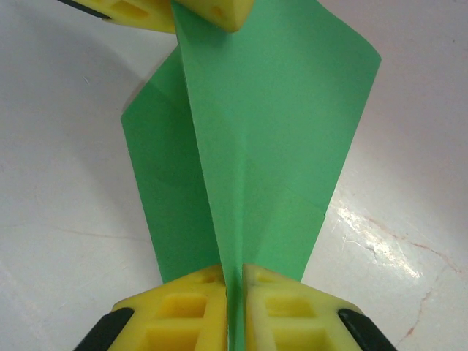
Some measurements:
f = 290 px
Aligning with the green sheet at (x=239, y=129). Lateral correction? Vertical correction?
right 0.0 in, up 1.3 in
How far is the green sheet at (x=239, y=129) from me, looking through this camera?
5.0 in
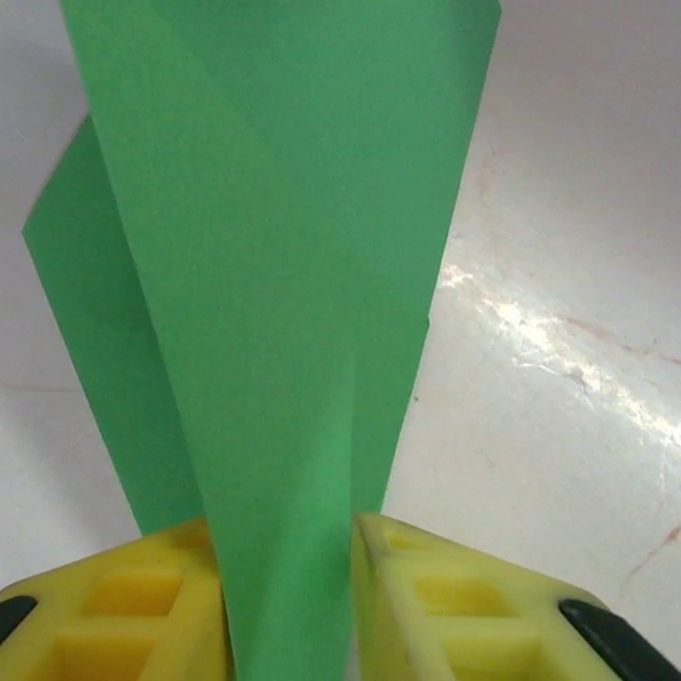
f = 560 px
Aligning with the green sheet at (x=285, y=141). Lateral correction? Vertical correction?
left 0.1 in, up 2.2 in
How far is the green sheet at (x=285, y=141) from me, looking through this camera?
5.2 in
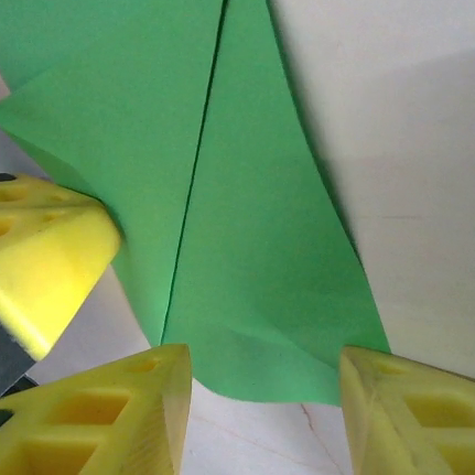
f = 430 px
Aligning with the green sheet at (x=163, y=117). Lateral correction? Vertical correction?
left 0.9 in, up 1.9 in
How far is the green sheet at (x=163, y=117) from me, looking through this camera?
3.6 in
